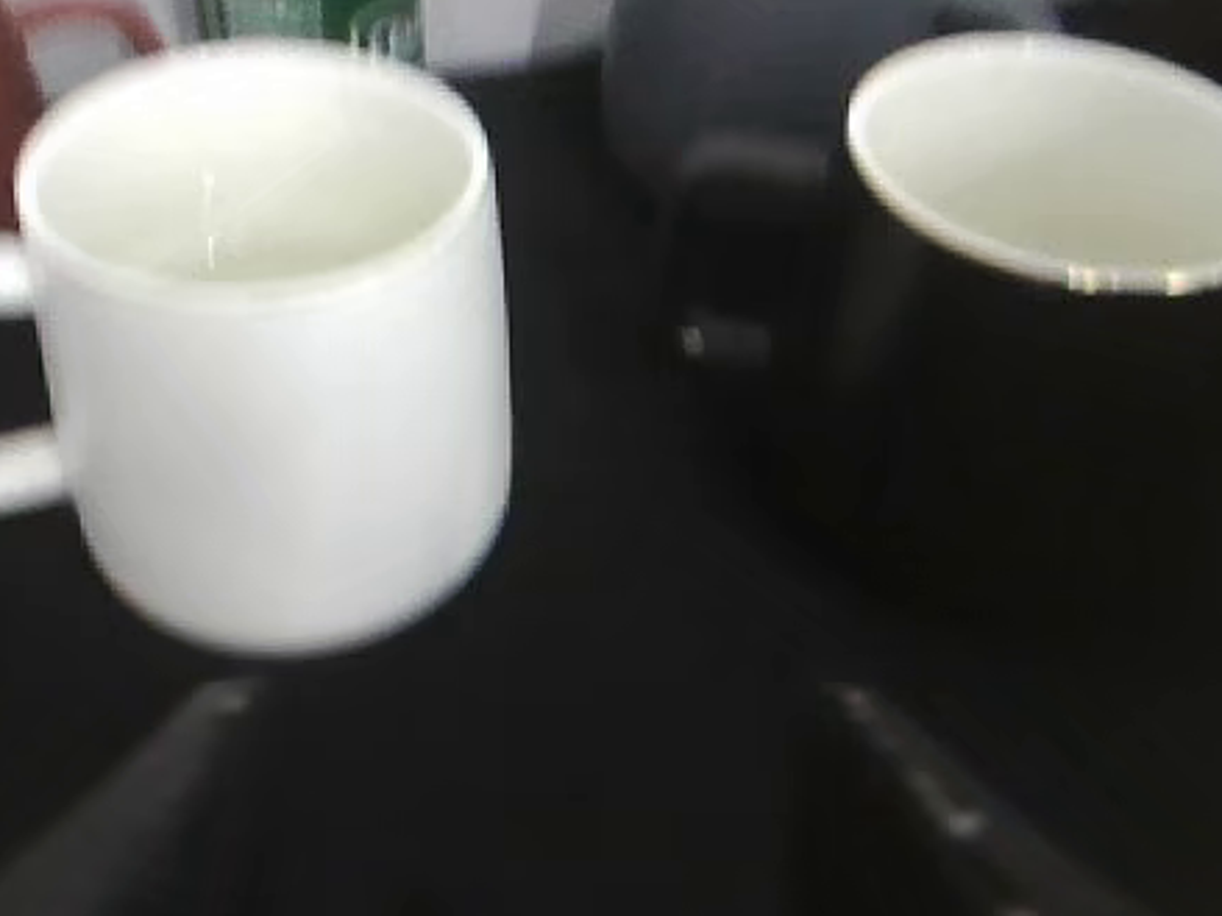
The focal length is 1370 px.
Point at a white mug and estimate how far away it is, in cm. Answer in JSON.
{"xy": [340, 416], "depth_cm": 22.3}
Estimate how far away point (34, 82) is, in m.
0.33
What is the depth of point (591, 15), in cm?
44.2
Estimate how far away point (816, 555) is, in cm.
27.8
